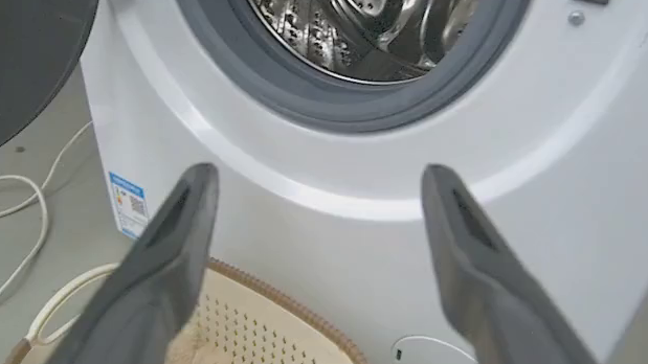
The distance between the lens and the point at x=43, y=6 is 450 millimetres.
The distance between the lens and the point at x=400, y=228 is 453 millimetres.
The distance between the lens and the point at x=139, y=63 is 536 millimetres.
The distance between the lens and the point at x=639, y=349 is 682 millimetres.
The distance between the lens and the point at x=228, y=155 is 539 millimetres.
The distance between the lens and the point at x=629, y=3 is 295 millimetres.
